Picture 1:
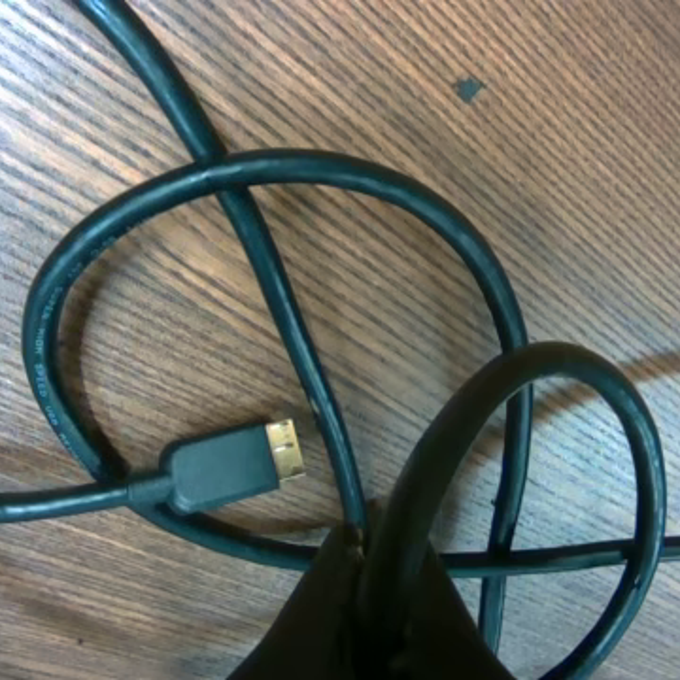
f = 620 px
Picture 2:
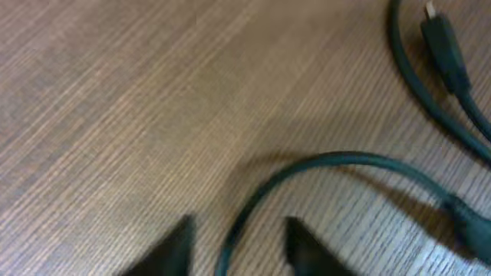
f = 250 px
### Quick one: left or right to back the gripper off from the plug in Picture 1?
right

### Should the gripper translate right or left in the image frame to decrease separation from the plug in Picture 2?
right

